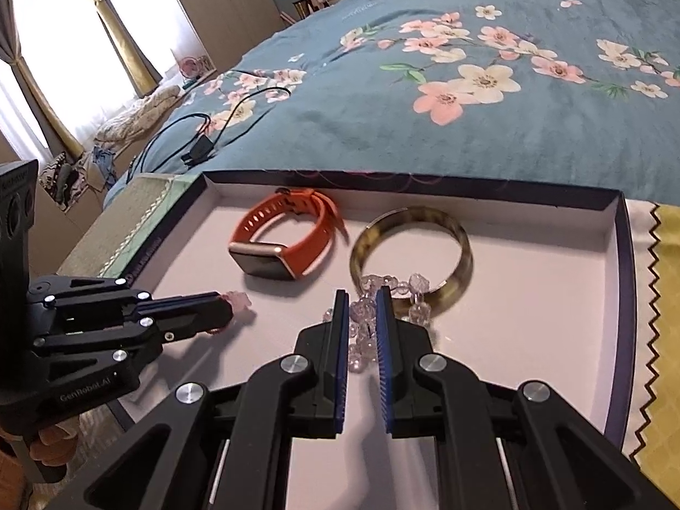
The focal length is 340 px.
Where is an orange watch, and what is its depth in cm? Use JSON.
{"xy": [261, 259], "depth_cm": 18.3}
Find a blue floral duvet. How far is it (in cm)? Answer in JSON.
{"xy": [536, 56], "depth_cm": 43.0}
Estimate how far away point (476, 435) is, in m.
0.055
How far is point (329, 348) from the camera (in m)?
0.090
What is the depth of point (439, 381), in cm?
7.3
